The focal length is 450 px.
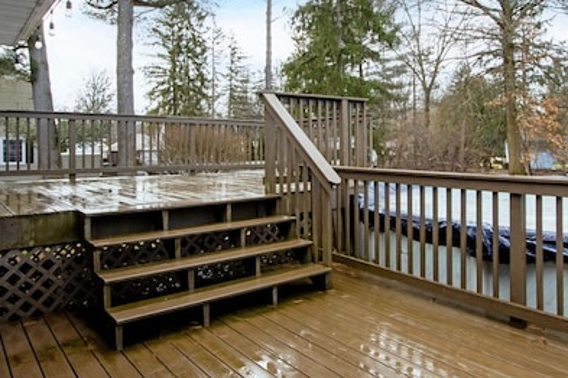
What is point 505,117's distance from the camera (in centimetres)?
1104

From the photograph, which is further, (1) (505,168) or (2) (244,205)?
(1) (505,168)

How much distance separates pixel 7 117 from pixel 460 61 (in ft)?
33.2

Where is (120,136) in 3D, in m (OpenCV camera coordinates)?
(-2.86, -0.97, 8.28)

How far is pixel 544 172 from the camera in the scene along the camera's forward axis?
11477 millimetres

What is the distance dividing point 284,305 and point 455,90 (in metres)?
10.0

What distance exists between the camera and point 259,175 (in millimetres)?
7499

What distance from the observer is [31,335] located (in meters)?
3.03

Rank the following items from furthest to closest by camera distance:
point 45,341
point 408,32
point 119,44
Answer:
point 408,32
point 119,44
point 45,341

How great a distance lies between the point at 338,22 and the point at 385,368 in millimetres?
12735

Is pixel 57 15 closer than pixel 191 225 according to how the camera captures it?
No

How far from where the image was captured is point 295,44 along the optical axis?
48.8ft

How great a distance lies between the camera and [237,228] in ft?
12.1

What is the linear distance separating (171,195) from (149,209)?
942 mm

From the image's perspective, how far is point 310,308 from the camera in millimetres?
3289

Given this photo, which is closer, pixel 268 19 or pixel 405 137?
pixel 405 137

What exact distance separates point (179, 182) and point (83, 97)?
16.7 meters

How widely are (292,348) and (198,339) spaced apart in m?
0.59

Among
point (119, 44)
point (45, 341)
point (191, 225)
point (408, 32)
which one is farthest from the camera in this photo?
point (408, 32)

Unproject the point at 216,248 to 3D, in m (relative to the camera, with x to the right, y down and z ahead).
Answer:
(-0.55, 0.49, 3.87)

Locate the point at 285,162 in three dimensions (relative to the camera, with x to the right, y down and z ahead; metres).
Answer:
(0.03, -0.25, 4.08)

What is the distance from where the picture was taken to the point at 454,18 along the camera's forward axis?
1140cm

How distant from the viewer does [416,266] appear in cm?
450
